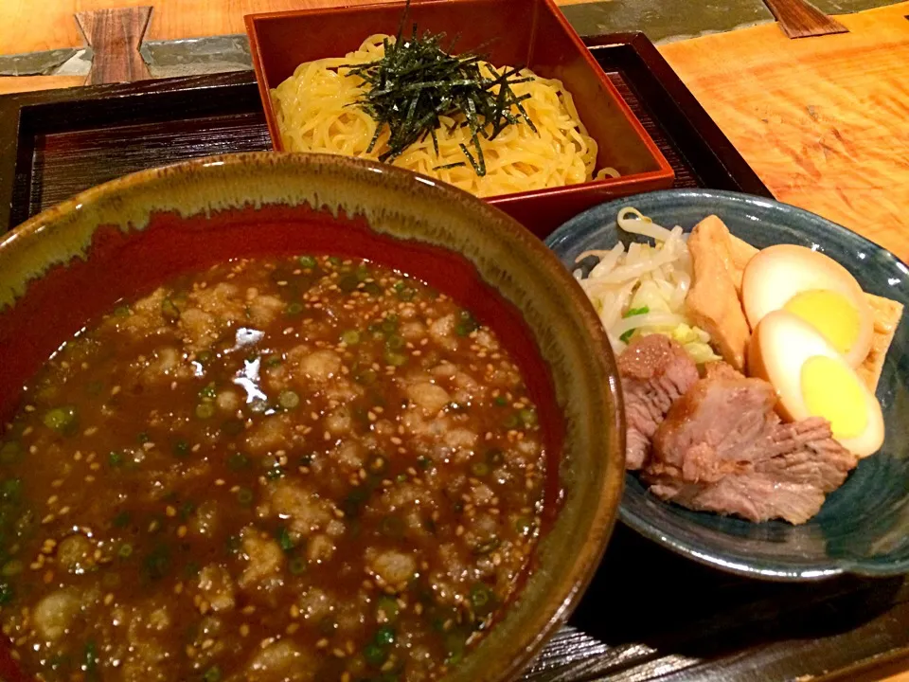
Please estimate the real-world length of the boiled egg half at x=814, y=382, taking its longest visible dimension. A rough figure will do.
About 6 centimetres
Length of the egg yolk at x=834, y=395 (longest side)? A rough figure will do.
About 3 centimetres
Measure how far the fried tofu slice at x=717, y=290 and the boiled egg half at x=814, y=382 are from each other. A rough figure will do.
About 5 centimetres
What's the range from the camera to the fried tofu slice at x=717, y=290? A rough figure will do.
About 35 centimetres
Estimate depth: the boiled egg half at x=814, y=382. A rough figure will do.
About 32 centimetres
